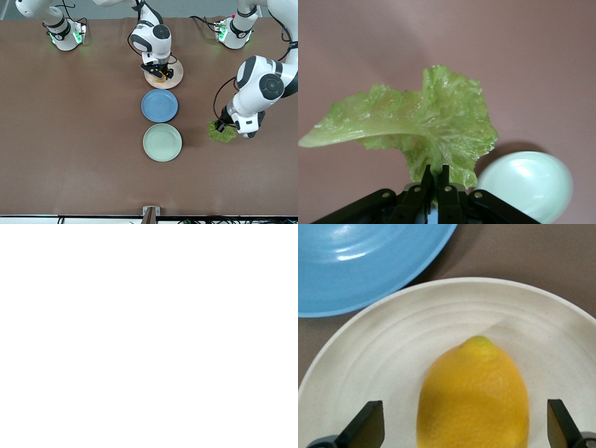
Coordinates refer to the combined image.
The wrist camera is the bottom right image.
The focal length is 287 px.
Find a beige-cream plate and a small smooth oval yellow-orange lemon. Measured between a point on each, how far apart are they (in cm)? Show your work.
Beige-cream plate: at (578, 344), depth ≈ 16.8 cm
Small smooth oval yellow-orange lemon: at (473, 415), depth ≈ 13.3 cm
Difference in the image plane ≈ 6.7 cm
Depth difference = 16.8 − 13.3 = 3.5 cm
Total distance = √(difference in the image plane² + depth difference²) = √(6.7² + 3.5²) = 7.6 cm
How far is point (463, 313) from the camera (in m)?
0.171
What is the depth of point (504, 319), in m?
0.172
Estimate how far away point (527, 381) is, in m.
0.182
